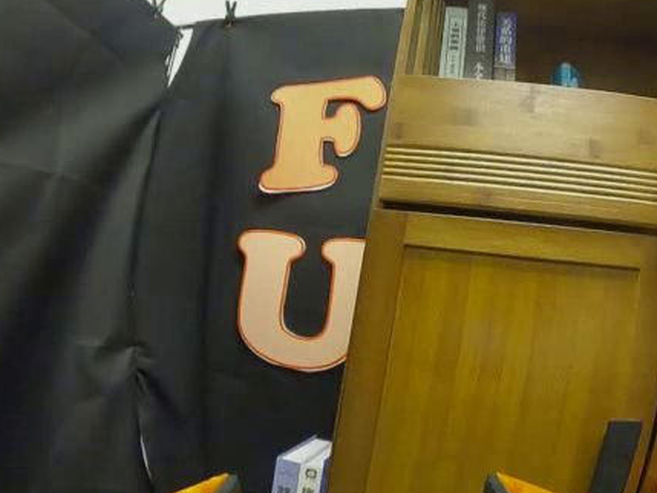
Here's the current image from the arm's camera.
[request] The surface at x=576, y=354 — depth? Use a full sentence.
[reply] The camera is separated from the surface at x=576, y=354 by 362 millimetres.
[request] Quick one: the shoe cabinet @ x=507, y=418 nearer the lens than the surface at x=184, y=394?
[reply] Yep
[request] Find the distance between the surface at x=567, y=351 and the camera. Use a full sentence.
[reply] The depth of the surface at x=567, y=351 is 365 millimetres.
